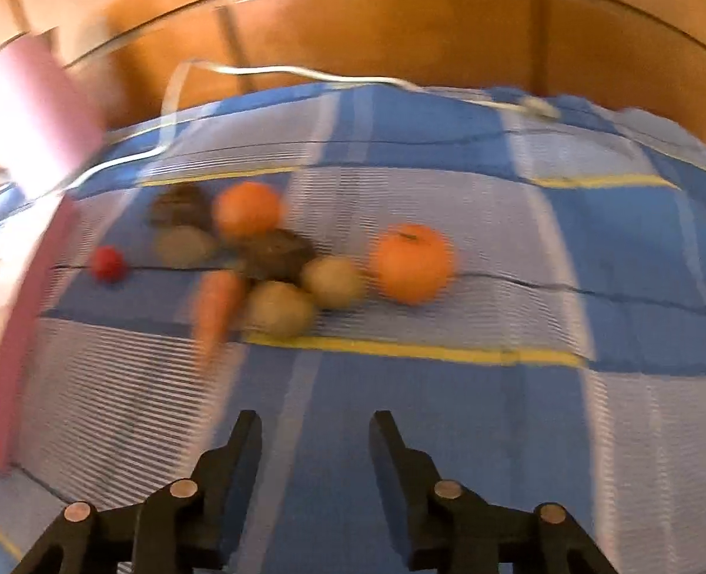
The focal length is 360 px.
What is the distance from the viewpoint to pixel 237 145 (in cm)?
32.2

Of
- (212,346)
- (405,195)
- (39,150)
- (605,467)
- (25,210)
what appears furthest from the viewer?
(25,210)

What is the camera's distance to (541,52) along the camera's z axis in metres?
0.342

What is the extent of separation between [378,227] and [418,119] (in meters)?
0.147

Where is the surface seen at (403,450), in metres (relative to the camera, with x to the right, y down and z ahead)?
(0.015, 0.044, 0.091)

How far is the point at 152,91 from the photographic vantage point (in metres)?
0.439

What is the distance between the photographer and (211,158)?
0.310 meters

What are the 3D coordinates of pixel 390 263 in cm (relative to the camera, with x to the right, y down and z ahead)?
(1.7, -1.1, 15.9)

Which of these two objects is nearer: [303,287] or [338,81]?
[303,287]

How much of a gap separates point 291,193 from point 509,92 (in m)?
0.324

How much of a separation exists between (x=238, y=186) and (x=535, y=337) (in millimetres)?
182

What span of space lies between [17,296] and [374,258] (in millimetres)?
247

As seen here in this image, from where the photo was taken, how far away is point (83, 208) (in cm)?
29.7

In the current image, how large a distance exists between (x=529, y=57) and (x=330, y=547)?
515 millimetres

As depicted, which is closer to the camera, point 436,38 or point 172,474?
point 172,474

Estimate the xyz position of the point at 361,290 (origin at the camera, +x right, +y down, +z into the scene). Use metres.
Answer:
(0.004, 0.002, 0.176)

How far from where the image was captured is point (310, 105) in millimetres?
357

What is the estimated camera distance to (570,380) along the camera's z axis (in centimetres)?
13.9

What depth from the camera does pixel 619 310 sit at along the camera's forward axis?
0.532 feet

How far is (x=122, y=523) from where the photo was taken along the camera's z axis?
0.057 meters

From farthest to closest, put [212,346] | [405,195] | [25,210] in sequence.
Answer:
1. [25,210]
2. [405,195]
3. [212,346]

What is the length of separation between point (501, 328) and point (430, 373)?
4.4 centimetres

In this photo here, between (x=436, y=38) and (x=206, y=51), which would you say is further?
(x=206, y=51)
